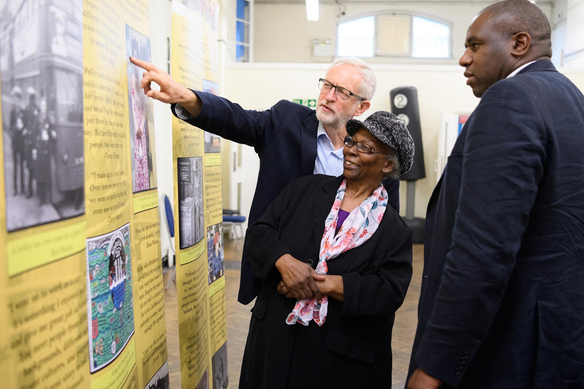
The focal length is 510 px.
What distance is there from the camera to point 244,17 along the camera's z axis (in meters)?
11.4

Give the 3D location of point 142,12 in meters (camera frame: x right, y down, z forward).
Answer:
(-0.48, -0.59, 1.64)

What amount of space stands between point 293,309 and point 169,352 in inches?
96.0

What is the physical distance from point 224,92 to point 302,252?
8.32 metres

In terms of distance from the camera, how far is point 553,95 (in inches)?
46.4

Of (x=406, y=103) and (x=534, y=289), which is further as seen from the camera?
(x=406, y=103)

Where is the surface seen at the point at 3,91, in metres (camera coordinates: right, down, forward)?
(-0.47, -0.17, 0.83)

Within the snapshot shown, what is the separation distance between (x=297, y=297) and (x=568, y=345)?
82cm

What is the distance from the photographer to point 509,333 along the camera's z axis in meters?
1.21

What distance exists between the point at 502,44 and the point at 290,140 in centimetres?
105

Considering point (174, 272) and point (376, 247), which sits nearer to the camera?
point (376, 247)

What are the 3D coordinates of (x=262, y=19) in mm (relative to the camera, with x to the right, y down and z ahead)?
(-706, -4136, 11988)

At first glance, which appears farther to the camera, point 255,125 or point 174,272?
point 174,272

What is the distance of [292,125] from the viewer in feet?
7.23

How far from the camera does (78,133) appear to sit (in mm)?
1106

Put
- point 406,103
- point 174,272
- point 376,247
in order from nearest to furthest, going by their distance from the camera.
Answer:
1. point 376,247
2. point 174,272
3. point 406,103

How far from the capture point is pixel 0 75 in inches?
32.2

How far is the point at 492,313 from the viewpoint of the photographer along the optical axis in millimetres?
1162

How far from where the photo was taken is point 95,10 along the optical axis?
1.23m

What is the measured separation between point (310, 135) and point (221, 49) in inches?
298

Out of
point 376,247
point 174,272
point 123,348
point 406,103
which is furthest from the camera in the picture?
point 406,103

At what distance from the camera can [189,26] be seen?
2.03 metres

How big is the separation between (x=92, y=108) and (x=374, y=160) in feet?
3.33
